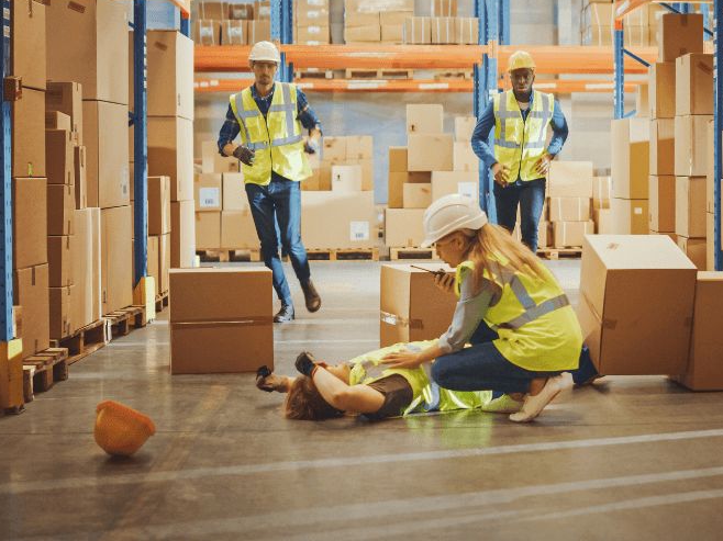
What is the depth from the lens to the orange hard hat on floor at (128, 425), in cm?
412.9
